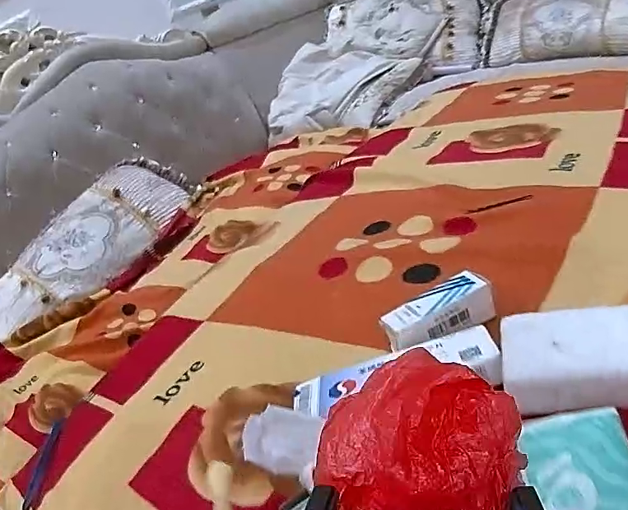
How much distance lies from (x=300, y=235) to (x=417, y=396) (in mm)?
502

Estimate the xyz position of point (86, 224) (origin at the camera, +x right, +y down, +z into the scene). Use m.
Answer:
(-0.534, -0.094, 1.118)

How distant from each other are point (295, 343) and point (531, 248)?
0.20 meters

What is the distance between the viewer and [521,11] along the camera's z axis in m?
1.47

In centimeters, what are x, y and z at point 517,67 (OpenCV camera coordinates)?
(59.2, -61.9, 143.4)

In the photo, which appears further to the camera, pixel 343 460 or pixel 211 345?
pixel 211 345

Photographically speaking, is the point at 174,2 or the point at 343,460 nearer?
the point at 343,460

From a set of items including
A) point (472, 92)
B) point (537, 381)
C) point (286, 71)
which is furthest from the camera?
point (286, 71)

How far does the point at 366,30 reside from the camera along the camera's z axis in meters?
1.83

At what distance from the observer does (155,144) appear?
1.40 m

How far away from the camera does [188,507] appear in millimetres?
296

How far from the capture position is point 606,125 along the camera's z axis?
55.6 centimetres

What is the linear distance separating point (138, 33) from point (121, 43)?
0.605ft

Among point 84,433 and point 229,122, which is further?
point 229,122

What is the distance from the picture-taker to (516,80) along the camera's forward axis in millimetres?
901

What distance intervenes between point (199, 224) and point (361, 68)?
0.89 metres

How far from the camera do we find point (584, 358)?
0.720 feet

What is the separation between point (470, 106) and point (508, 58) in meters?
0.82

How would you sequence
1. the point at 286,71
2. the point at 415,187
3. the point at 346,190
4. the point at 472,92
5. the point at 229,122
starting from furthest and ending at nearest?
the point at 286,71 > the point at 229,122 > the point at 472,92 > the point at 346,190 > the point at 415,187

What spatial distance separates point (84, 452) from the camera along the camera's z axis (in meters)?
0.41

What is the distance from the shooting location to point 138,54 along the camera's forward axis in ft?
4.96

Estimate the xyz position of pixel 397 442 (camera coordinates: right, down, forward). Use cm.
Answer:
(1.7, 3.8, 9.8)

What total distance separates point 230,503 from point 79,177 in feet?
3.86
